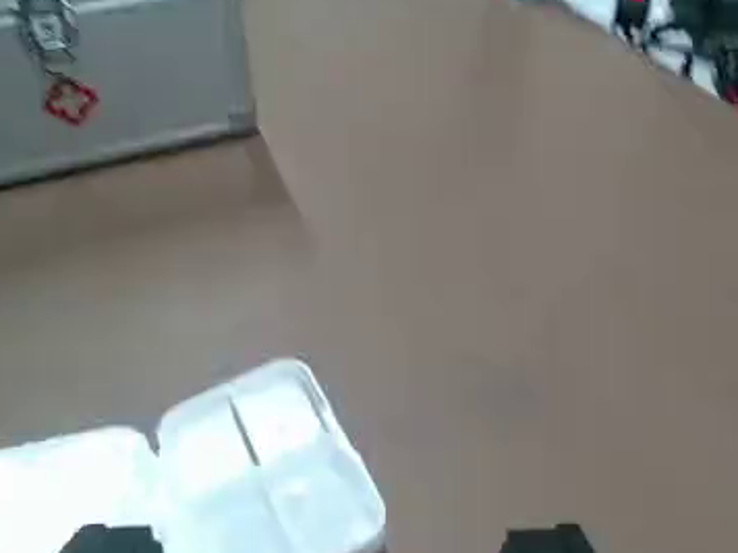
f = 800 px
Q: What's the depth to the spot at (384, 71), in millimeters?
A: ~678 mm
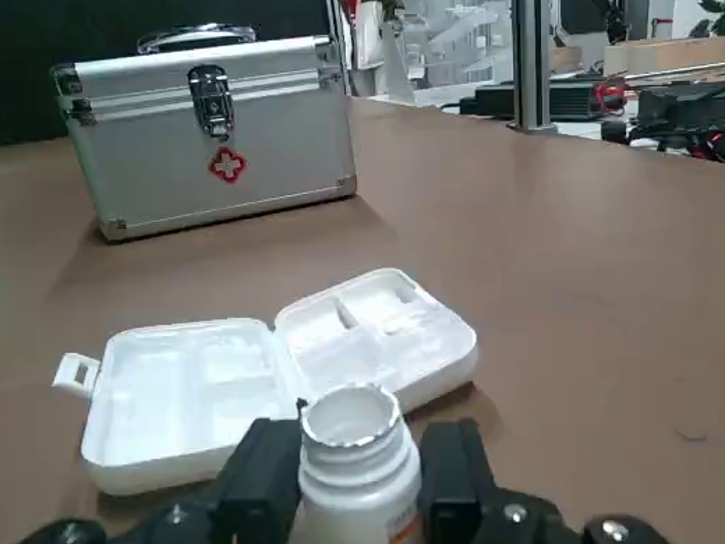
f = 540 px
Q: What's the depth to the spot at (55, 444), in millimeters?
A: ~241 mm
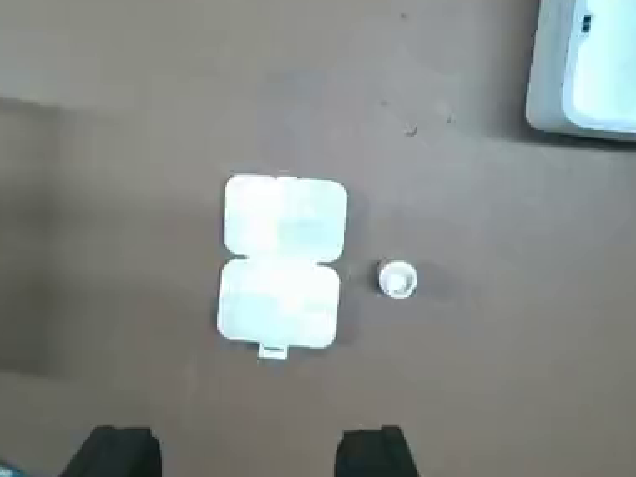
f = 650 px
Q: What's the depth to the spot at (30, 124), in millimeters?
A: ~606 mm
